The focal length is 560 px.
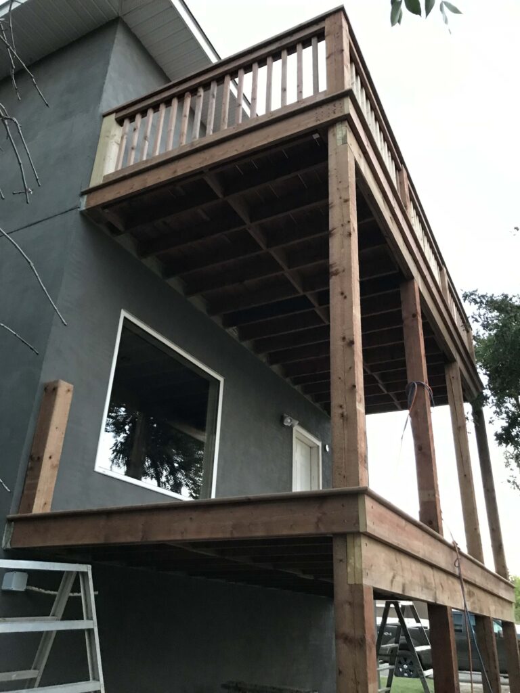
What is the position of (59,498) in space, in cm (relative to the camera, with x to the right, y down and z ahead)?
(-150, 114, 417)

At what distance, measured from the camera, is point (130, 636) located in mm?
4430

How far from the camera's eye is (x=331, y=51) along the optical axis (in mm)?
4184

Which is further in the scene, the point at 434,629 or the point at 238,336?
the point at 238,336

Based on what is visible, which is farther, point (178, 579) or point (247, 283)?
point (247, 283)

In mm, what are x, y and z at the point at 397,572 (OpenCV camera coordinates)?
(749, 1234, 3049)

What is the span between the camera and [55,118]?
5926 millimetres

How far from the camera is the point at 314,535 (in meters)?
2.75

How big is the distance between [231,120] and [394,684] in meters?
9.38

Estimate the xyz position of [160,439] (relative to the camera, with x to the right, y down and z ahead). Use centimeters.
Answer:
(-98, 92, 553)

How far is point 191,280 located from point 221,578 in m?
3.01

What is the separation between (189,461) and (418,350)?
104 inches

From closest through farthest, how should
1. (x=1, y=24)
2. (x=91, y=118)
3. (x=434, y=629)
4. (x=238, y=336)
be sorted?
(x=1, y=24) < (x=434, y=629) < (x=91, y=118) < (x=238, y=336)

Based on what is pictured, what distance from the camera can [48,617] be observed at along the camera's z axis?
3.34 m

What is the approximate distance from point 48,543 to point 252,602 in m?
3.11

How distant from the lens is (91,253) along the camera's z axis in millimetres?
4934

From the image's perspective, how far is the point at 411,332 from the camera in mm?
4621

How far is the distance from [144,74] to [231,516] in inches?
222

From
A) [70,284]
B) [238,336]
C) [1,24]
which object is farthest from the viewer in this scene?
[238,336]

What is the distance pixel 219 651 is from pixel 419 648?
25.8 feet

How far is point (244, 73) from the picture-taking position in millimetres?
4641

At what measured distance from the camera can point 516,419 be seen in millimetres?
8492

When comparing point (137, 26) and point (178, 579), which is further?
point (137, 26)
